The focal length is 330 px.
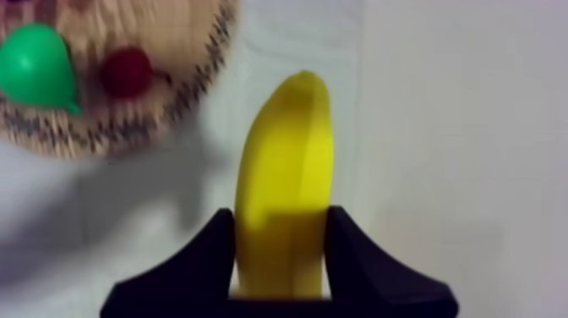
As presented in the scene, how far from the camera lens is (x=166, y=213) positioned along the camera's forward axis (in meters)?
0.313

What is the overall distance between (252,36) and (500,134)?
30.9cm

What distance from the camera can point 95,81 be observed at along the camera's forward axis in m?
0.253

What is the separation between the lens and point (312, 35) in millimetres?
408

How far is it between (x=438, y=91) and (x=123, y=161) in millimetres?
373

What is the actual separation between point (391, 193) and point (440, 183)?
0.076m

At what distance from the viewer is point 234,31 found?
0.340m

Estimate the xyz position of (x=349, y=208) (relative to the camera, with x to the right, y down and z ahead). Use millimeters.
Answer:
(83, 72, 481)

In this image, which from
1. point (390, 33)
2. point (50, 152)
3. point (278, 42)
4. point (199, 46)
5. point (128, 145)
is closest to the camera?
point (50, 152)

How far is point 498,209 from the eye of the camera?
327 mm

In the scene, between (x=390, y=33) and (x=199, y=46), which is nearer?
(x=199, y=46)

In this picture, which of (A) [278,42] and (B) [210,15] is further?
(A) [278,42]

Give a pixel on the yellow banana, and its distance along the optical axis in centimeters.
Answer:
[287, 169], 11.6 centimeters

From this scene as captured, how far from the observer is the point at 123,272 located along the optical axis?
28.7 centimetres

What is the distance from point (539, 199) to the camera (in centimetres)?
28.9

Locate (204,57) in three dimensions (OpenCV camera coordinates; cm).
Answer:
(-9.0, -10.4, 31.3)

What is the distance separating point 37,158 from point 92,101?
74 mm

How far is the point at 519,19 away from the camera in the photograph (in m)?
0.299

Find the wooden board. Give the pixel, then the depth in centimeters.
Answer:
(169, 110), 29.5 centimeters
